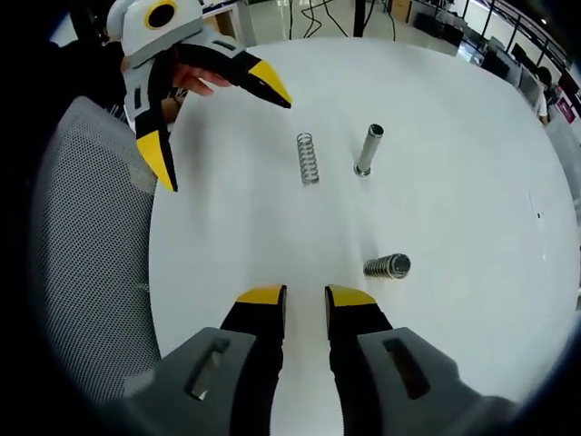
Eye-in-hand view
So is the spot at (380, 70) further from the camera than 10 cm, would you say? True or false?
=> True.
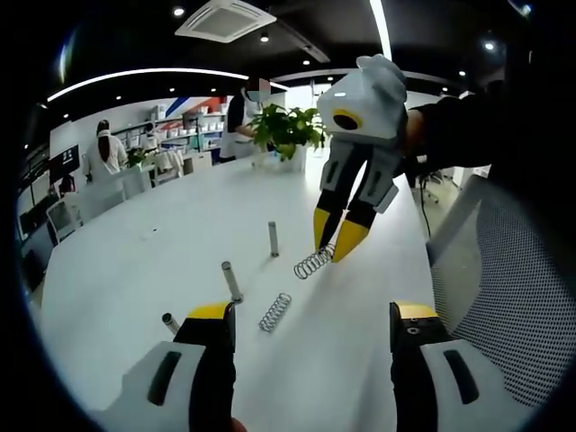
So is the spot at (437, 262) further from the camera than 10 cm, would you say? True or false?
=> True.
